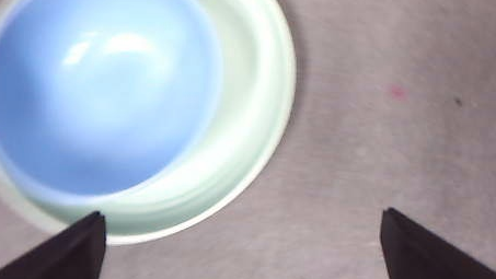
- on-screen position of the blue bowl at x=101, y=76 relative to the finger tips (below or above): above
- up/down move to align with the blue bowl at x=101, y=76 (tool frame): 0.03 metres down
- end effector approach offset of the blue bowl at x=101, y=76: 0.22 metres
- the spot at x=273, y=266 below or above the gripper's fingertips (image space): below
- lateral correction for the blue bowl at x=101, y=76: left
